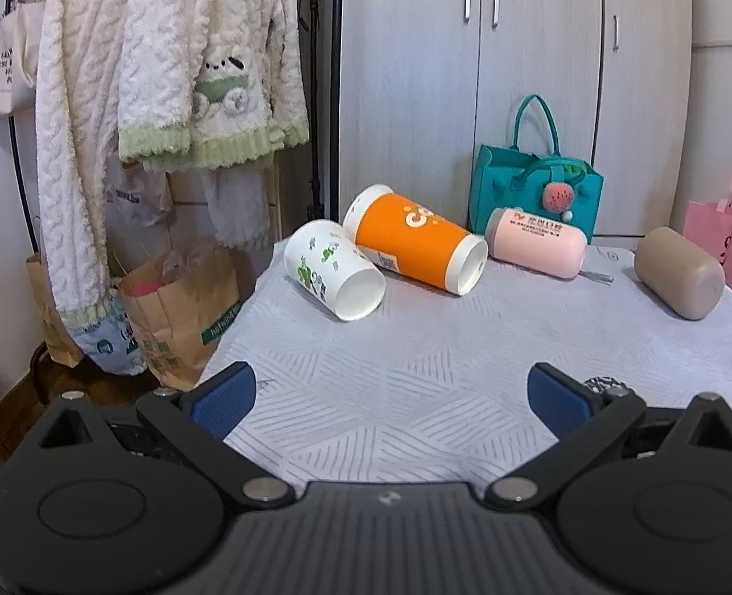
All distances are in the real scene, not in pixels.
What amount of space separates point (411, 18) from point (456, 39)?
120 mm

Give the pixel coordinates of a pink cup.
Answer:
(535, 243)

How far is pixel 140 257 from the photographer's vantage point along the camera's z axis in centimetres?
127.6

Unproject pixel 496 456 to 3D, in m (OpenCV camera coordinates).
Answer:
(0.077, 0.096, 0.234)

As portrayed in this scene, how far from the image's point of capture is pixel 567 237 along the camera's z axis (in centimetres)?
43.2

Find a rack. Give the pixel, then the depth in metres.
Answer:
[315, 20], 1.036 metres

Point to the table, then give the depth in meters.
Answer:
(438, 371), 0.312 meters

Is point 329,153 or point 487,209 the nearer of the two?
point 487,209

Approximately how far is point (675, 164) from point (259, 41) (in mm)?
1234

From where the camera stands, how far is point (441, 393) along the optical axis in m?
0.289

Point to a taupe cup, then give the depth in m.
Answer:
[677, 274], 0.367 m

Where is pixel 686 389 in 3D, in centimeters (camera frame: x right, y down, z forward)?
(26.7, 8.3, 27.6)

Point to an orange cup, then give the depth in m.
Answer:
(415, 243), 0.410 m

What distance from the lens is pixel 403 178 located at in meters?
1.054

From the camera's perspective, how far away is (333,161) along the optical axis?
3.325 ft

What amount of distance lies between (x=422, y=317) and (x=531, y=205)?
0.636 metres

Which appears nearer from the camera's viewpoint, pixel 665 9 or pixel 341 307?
pixel 341 307

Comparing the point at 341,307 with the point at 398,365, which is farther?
the point at 341,307

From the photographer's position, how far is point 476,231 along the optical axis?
3.076 ft

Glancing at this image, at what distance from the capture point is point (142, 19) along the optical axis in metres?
0.478

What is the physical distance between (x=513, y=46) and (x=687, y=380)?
0.927 metres

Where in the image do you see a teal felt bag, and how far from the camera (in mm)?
[538, 189], 857 mm

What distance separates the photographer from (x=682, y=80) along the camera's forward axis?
88.4 cm
